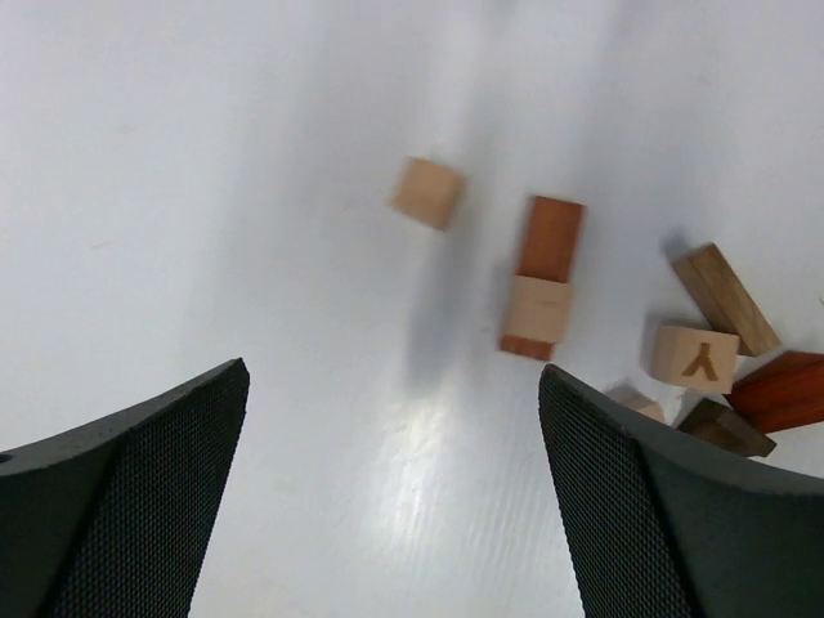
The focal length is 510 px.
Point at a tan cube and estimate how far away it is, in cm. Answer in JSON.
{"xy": [693, 359], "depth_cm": 25.0}
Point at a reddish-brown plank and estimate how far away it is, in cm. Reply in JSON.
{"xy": [554, 224], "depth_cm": 27.8}
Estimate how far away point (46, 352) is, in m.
0.354
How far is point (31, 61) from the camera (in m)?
0.358
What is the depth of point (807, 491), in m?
0.056
